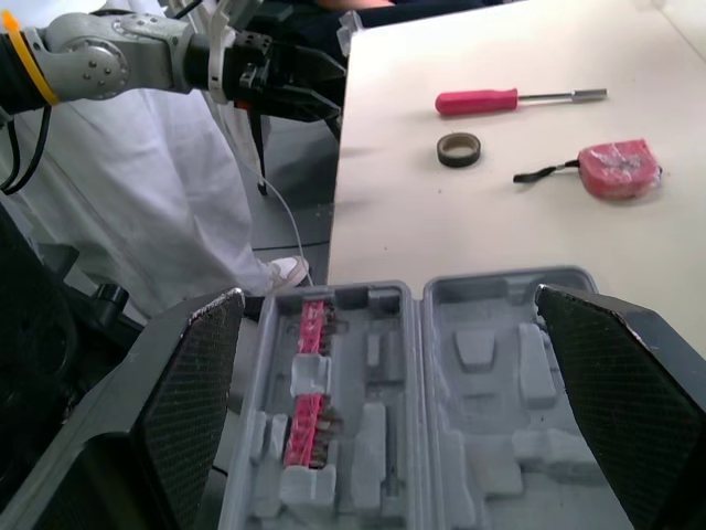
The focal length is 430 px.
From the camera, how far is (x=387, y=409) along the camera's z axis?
28.8cm

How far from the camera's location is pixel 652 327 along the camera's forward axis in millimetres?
70

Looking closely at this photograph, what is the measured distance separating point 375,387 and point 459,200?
0.20 m

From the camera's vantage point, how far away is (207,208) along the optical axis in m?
0.90

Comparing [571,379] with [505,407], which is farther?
[505,407]

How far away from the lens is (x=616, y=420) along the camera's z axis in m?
0.07

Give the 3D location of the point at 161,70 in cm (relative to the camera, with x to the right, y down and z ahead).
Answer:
(-16.9, -16.9, 37.5)

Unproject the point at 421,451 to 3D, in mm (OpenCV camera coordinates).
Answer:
(41, 113, 259)

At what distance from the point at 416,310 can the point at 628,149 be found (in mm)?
240

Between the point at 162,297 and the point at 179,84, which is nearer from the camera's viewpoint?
the point at 179,84

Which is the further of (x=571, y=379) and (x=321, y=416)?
(x=321, y=416)

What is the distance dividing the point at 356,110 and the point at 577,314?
19.60 inches

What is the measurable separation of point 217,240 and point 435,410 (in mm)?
763

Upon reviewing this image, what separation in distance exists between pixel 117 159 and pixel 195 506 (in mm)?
727

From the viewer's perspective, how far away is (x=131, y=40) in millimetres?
352

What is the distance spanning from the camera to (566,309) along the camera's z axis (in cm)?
8.8

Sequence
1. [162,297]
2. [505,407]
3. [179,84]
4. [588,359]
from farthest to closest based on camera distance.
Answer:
[162,297], [179,84], [505,407], [588,359]

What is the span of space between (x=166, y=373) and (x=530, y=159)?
42.3 cm

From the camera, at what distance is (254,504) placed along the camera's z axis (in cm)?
27.0

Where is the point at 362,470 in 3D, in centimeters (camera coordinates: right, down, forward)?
(0.5, 12.6, 26.1)

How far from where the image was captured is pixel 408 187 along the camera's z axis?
17.01 inches

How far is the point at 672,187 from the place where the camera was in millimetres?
361

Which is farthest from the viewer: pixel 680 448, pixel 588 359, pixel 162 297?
pixel 162 297
